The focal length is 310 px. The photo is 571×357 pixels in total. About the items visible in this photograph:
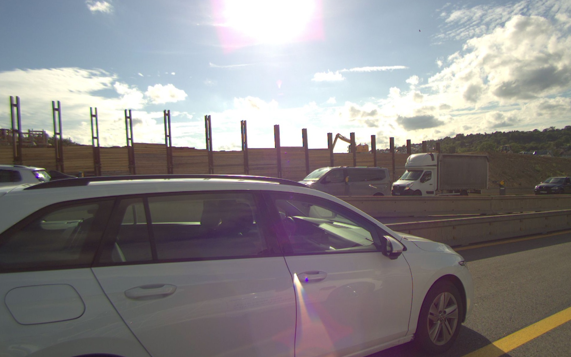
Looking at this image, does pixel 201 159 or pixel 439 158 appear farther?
pixel 201 159

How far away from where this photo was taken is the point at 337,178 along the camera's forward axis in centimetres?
1386

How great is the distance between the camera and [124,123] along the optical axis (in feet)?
69.9

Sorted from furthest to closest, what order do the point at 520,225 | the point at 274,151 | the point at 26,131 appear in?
1. the point at 26,131
2. the point at 274,151
3. the point at 520,225

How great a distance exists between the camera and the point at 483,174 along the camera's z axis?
22845 mm

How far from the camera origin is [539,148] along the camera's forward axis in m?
65.2

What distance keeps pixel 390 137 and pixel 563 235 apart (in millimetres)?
28335

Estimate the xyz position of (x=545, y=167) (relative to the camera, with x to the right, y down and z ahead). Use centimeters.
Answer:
(3990, -157, 4693)

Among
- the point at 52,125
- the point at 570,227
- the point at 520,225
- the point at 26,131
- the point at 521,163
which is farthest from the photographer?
the point at 521,163

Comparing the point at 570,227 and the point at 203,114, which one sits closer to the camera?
the point at 570,227

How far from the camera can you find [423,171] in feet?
75.1

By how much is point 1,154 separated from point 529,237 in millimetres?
24850

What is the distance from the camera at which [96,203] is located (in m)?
1.66

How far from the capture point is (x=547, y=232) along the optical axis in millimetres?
8830

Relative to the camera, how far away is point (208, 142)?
24368 millimetres

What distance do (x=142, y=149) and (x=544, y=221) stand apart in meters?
22.0

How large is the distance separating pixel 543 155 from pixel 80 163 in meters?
70.4

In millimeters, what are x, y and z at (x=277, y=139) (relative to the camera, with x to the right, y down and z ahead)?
(-726, -3356, 27592)

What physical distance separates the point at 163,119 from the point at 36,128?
2044 centimetres

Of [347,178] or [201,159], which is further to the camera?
[201,159]

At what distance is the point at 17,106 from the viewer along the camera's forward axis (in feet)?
60.7

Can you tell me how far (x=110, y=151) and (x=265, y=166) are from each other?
11671 mm

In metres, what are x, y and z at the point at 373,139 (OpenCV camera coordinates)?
(9.81, -4.19, 34.19)
